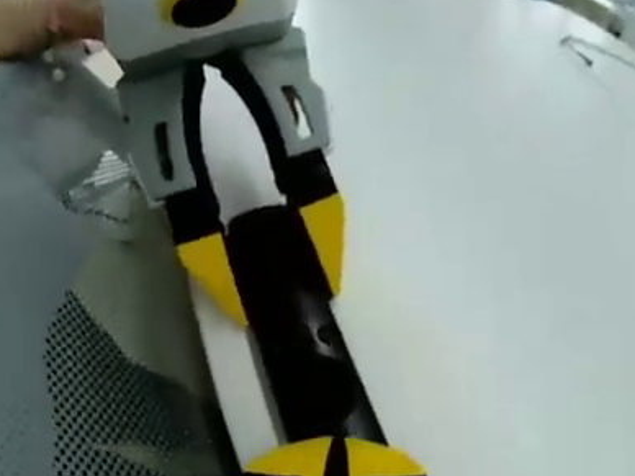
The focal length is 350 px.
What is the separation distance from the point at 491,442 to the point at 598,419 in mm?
68

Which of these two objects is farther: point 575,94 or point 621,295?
point 575,94

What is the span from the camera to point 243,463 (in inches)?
4.95

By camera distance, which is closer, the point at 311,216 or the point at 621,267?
the point at 311,216

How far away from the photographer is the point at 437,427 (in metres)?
0.131

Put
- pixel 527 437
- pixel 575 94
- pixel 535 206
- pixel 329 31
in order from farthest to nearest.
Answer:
pixel 329 31 > pixel 575 94 > pixel 535 206 > pixel 527 437

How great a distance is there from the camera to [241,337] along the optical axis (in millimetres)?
163

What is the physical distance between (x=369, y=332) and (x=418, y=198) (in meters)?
0.095

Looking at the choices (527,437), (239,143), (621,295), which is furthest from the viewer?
(239,143)

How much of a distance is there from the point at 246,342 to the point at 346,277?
0.203 feet

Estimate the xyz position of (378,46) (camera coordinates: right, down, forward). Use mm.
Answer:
(70, -232, 367)

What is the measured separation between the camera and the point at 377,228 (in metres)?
0.200

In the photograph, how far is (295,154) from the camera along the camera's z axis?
0.474 ft

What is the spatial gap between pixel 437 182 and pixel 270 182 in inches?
4.36

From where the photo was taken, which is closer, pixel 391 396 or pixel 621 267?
pixel 391 396

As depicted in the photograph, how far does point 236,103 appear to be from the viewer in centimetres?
29.5

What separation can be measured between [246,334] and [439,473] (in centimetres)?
11.3

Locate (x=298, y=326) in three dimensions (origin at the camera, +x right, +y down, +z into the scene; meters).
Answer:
(-0.008, 0.037, 0.143)

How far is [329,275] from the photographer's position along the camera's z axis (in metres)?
0.157

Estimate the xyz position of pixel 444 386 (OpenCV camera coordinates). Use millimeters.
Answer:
(59, 68, 142)

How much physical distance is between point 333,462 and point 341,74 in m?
0.329

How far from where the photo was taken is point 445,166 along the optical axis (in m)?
0.230

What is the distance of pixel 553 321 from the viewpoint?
0.155 meters
